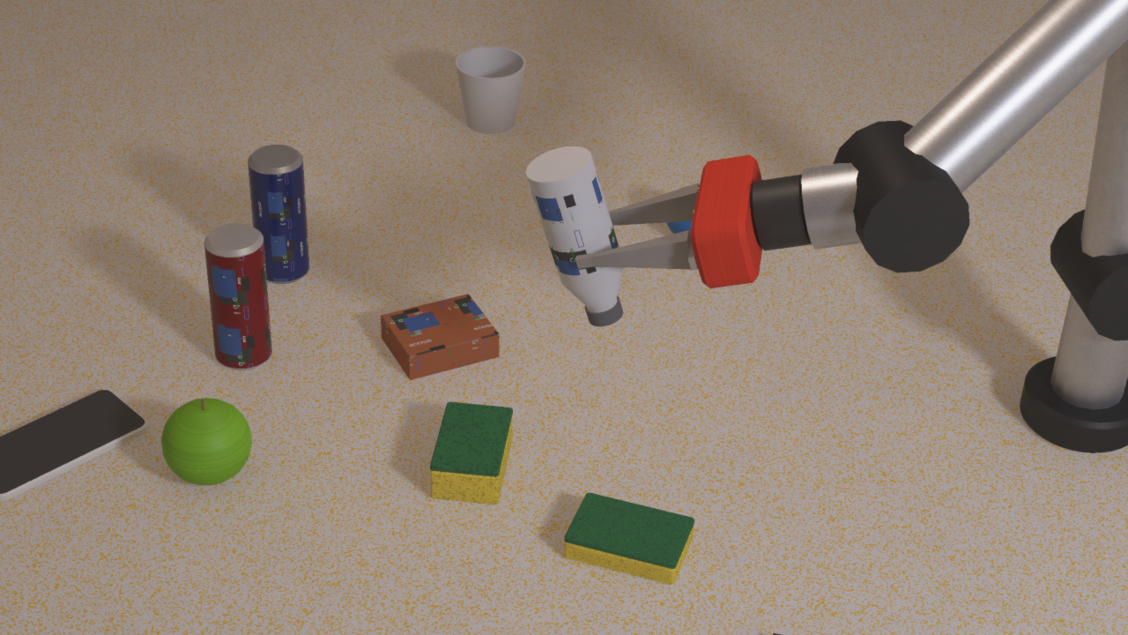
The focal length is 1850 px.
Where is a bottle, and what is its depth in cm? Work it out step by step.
Location: (577, 227)
Edge pixels: (553, 149), (609, 325)
Span in pixels = √((609 - 553)² + (325 - 149)²) = 185 px
Real span ≈ 15.7 cm
Distance = focal length × real span / span in pixels = 1850 × 15.7 / 185 = 157.0 cm
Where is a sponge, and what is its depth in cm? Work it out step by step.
Location: (629, 538)
Edge pixels: (571, 523), (687, 552)
Span in pixels = √((687 - 571)² + (552 - 523)²) = 120 px
Real span ≈ 9.9 cm
Distance = focal length × real span / span in pixels = 1850 × 9.9 / 120 = 152.6 cm
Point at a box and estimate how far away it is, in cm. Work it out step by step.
Location: (440, 336)
Edge pixels: (390, 349), (491, 323)
Span in pixels = √((491 - 390)² + (349 - 323)²) = 104 px
Real span ≈ 9.8 cm
Distance = focal length × real span / span in pixels = 1850 × 9.8 / 104 = 174.3 cm
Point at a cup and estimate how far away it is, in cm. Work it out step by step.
Location: (490, 87)
Edge pixels: (490, 46), (490, 133)
Span in pixels = 133 - 46 = 87 px
Real span ≈ 10.3 cm
Distance = focal length × real span / span in pixels = 1850 × 10.3 / 87 = 219.0 cm
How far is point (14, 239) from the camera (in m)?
1.896
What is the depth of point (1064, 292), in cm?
187.4
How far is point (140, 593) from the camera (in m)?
1.483
